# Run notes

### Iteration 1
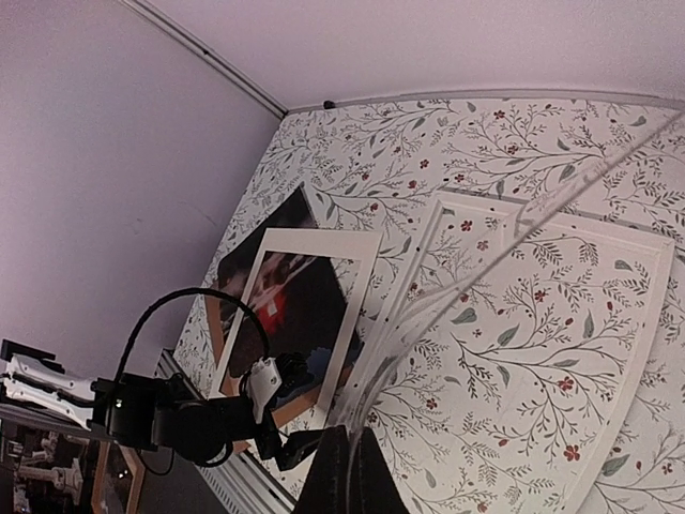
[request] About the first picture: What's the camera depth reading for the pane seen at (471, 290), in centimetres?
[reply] Approx. 43.7 cm.

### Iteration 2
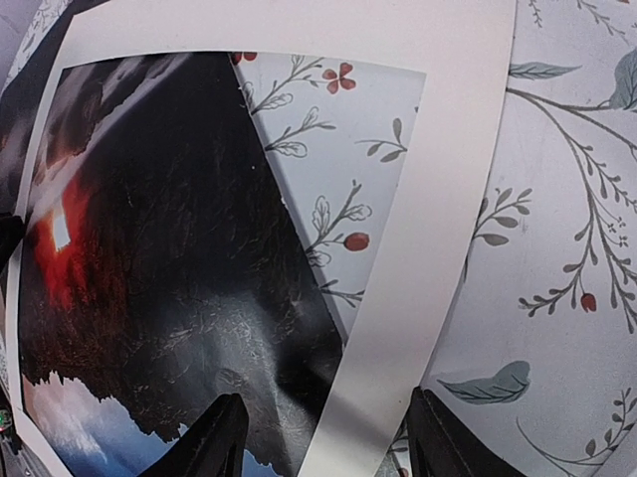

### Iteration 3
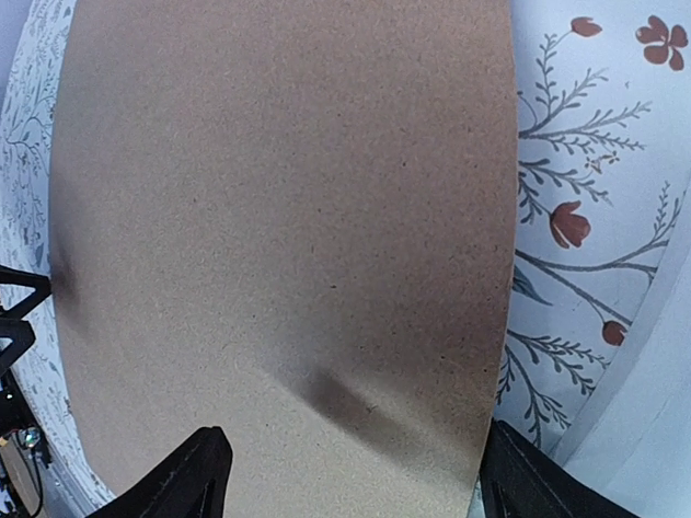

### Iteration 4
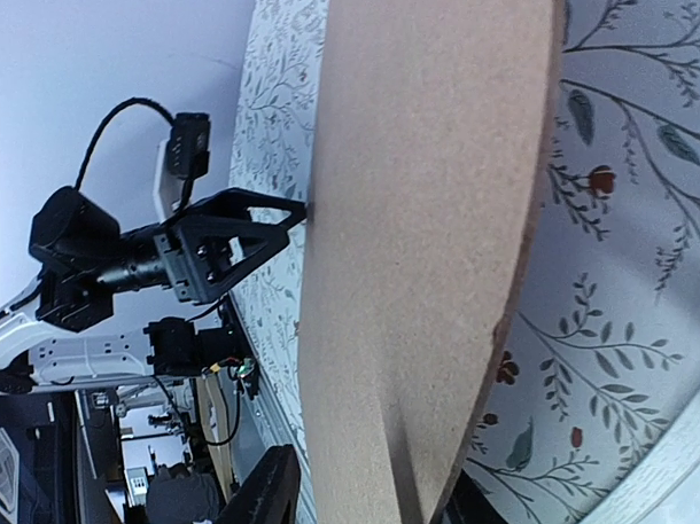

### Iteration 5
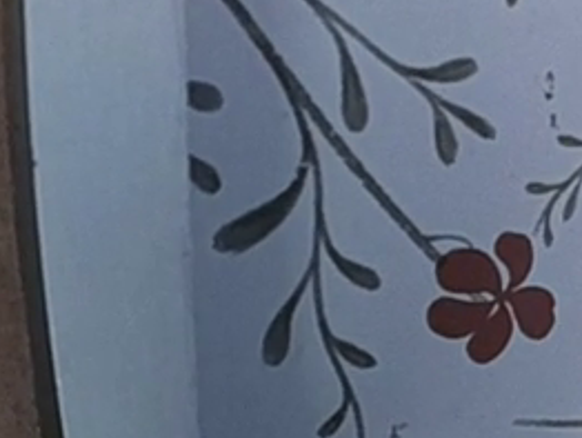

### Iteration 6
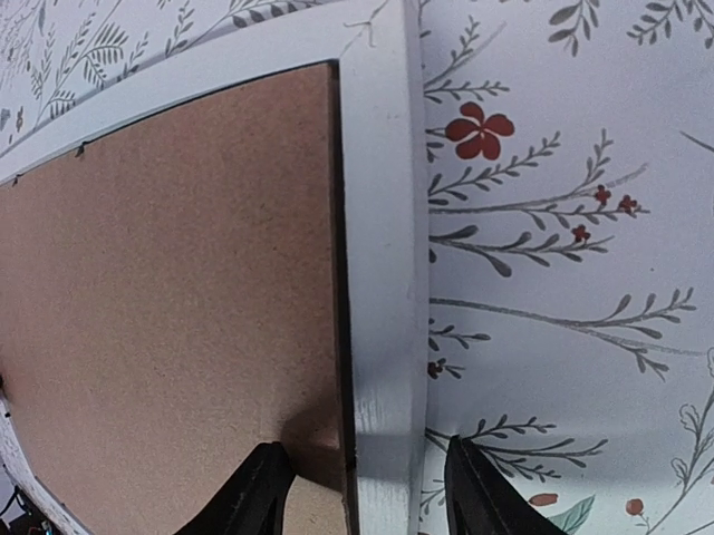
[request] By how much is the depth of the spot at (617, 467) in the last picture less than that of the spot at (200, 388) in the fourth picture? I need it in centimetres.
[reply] 107.7 cm.
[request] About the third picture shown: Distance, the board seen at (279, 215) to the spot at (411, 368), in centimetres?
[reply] Approx. 6.0 cm.
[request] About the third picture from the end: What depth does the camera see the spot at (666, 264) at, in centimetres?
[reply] Approx. 10.1 cm.
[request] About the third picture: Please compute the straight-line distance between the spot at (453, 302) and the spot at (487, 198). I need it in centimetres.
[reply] Approx. 2.8 cm.
